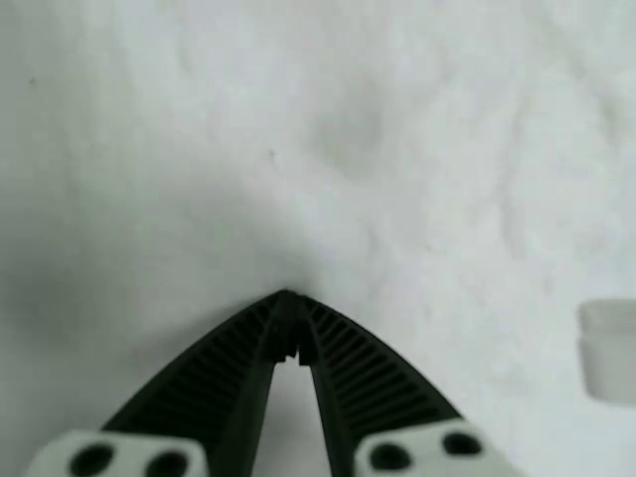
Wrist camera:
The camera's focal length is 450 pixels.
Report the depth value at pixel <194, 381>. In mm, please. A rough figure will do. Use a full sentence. The distance from the camera to pixel <194, 381> comes out to 93mm.
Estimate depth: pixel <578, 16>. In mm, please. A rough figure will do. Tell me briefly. The distance from the camera to pixel <578, 16> is 93mm.
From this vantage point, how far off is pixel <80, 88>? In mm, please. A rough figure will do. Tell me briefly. In this image, the depth of pixel <80, 88> is roughly 101mm.
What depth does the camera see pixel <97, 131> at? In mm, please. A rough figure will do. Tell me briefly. The scene depth at pixel <97, 131> is 104mm.
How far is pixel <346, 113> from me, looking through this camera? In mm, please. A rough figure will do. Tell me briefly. The scene depth at pixel <346, 113> is 101mm.
